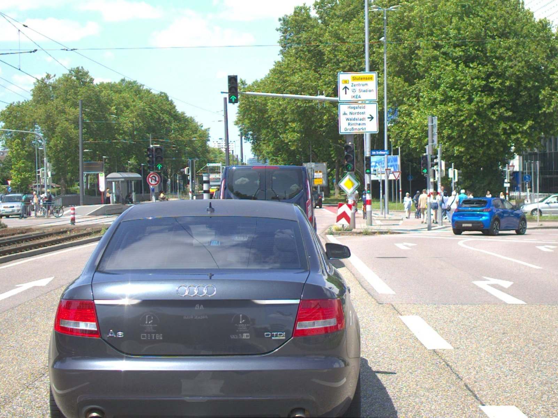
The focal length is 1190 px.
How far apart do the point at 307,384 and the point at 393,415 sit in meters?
1.91

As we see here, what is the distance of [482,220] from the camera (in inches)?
1740

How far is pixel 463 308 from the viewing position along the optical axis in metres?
15.4

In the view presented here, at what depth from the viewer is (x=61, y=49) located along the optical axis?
1319 inches

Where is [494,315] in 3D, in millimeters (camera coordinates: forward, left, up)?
(14444, -2607, -1287)

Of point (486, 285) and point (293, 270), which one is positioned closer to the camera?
point (293, 270)

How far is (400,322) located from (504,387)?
447 centimetres

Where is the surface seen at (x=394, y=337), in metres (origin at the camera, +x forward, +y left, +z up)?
(12.20, -1.19, -1.31)

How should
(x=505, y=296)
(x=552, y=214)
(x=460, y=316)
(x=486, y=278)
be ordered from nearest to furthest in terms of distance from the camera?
1. (x=460, y=316)
2. (x=505, y=296)
3. (x=486, y=278)
4. (x=552, y=214)

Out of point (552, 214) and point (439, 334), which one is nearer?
point (439, 334)

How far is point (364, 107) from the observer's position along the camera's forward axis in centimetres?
4739

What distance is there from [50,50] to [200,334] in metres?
28.2

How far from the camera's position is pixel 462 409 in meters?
8.25

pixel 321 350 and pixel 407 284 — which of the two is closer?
pixel 321 350

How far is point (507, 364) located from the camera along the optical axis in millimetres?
10534

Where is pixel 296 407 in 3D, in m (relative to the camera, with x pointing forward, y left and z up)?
(6.18, -0.09, -1.02)

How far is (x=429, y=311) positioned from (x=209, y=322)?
8.97 meters

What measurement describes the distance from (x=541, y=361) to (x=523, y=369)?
0.53 meters

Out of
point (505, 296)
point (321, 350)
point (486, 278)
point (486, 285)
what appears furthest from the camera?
point (486, 278)

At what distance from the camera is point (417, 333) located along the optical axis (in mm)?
12477

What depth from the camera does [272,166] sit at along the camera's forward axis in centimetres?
2236

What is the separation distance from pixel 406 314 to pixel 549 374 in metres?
4.69

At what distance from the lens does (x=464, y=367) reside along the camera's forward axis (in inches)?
403
